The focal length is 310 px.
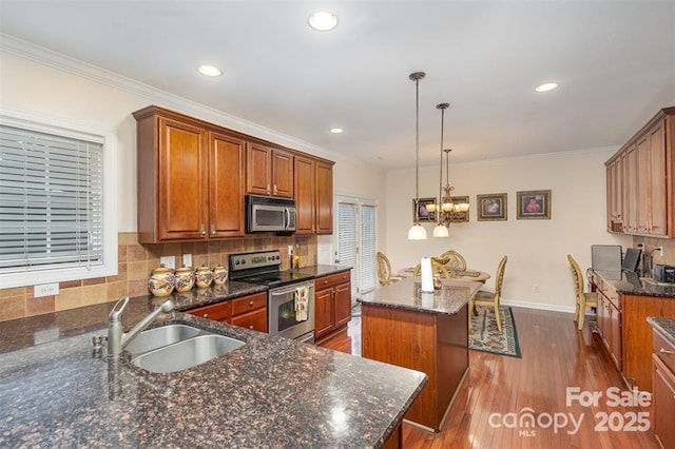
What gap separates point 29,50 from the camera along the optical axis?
2070mm

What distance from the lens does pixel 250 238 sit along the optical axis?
362 centimetres

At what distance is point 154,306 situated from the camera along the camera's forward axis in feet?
7.52

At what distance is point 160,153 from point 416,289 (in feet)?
7.94

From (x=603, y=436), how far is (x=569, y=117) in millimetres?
3068

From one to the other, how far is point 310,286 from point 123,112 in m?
2.37

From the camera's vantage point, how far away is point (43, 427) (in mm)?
873

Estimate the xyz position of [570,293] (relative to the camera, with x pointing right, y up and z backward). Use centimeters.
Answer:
(378, -112, -512)

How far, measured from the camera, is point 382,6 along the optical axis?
1734 millimetres

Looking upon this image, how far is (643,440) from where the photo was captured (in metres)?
2.15

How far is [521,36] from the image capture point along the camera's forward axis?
201cm

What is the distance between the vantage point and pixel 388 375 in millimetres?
1178

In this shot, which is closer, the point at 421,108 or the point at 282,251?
the point at 421,108

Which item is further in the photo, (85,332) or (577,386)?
(577,386)

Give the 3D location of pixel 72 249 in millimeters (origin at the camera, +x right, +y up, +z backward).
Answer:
(-1945, -182, -2309)

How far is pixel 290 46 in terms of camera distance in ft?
6.94

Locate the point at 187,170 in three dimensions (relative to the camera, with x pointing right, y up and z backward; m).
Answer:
(-1.28, 0.46, -2.67)

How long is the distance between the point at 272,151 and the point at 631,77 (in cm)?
327

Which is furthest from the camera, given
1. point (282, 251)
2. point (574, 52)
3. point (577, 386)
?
point (282, 251)

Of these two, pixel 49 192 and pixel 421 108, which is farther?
pixel 421 108

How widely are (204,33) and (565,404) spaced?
3824mm

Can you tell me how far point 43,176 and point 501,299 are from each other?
627 centimetres

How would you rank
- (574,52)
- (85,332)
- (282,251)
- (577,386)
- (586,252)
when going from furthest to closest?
(586,252) > (282,251) > (577,386) > (574,52) > (85,332)
